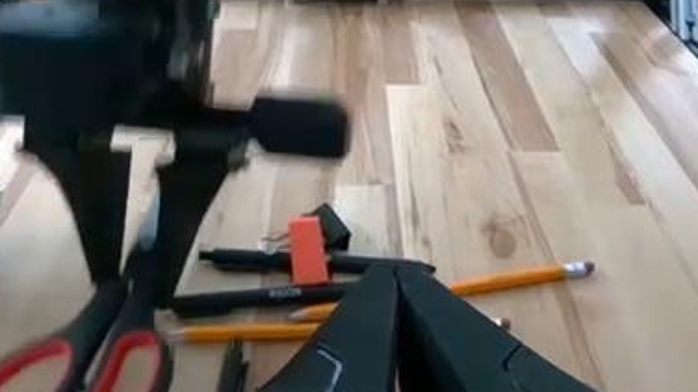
Operator: The spot at column 461, row 313 is how far from the camera? Use a full sentence.
Robot: Measured from the camera, the spot at column 461, row 313 is 8.5 cm away.
Operator: Give the 3D distance separating the orange-black marker at column 307, row 249 and the spot at column 103, row 86. Use a full sentence.
Robot: The 3D distance between the orange-black marker at column 307, row 249 and the spot at column 103, row 86 comes to 18.1 cm.
Operator: Estimate how far from the lens the orange-black marker at column 307, row 249 is. Use a full sentence.
Robot: Relative to the camera, the orange-black marker at column 307, row 249 sits at a depth of 36.4 cm.
Operator: depth from camera for the spot at column 103, row 86
Use a full sentence.
Robot: Looking through the camera, the spot at column 103, row 86 is about 20.9 cm away.
Operator: Which one is less deep in the scene, the spot at column 212, row 173 or the spot at column 93, row 104? Use a full sentence.
Robot: Looking at the spot at column 212, row 173 and the spot at column 93, row 104, the camera sits closer to the spot at column 93, row 104.
